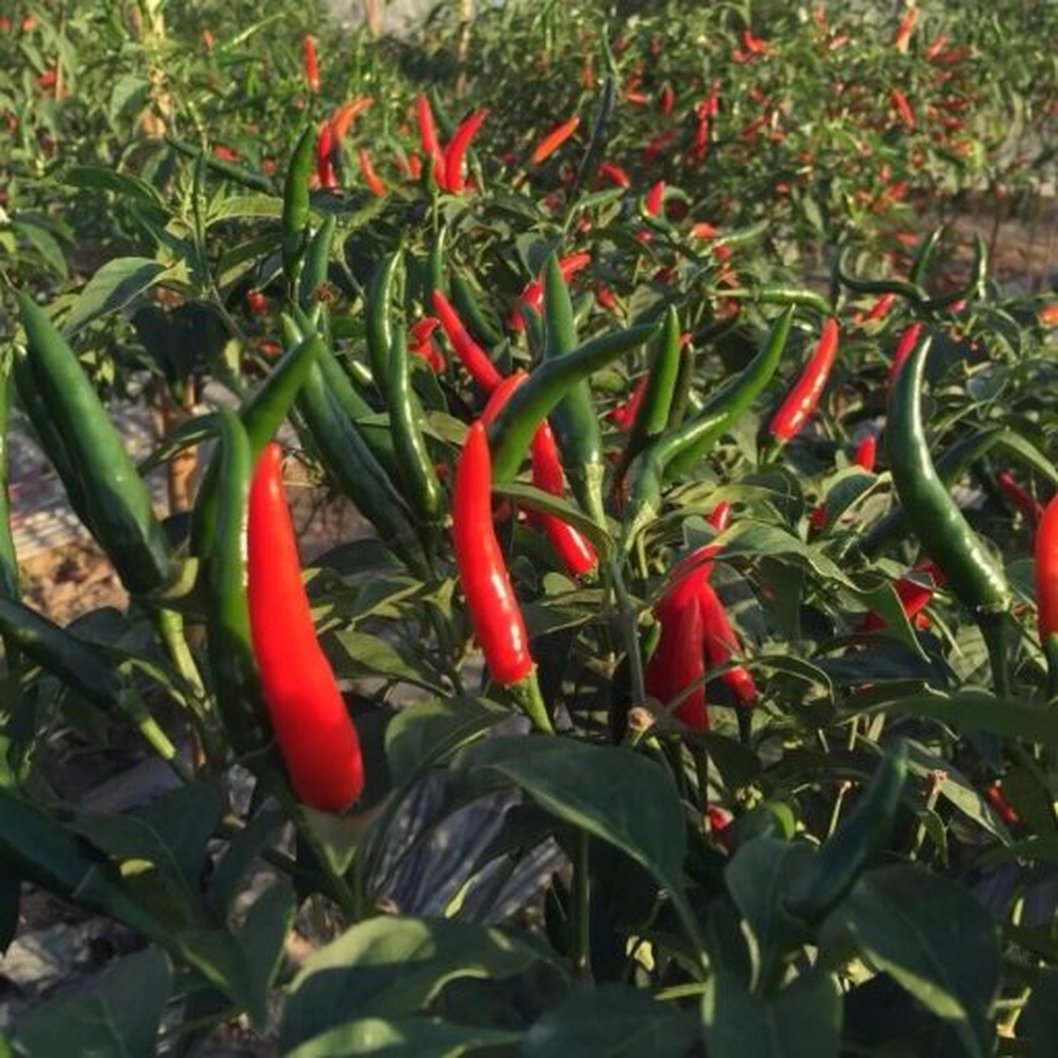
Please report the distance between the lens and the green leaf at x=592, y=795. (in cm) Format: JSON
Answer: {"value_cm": 52.5}
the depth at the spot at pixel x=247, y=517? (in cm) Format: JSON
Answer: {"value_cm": 54.7}
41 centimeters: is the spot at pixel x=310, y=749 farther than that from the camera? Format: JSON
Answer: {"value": true}
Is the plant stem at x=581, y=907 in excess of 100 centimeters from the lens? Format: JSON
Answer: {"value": false}
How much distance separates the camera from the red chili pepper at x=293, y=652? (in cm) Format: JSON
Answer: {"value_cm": 54.7}
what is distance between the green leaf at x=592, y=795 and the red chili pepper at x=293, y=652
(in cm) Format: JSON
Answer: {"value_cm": 9.5}
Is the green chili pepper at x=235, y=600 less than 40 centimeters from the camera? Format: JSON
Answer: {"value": false}
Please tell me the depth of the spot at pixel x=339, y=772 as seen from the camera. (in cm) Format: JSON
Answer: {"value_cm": 56.0}
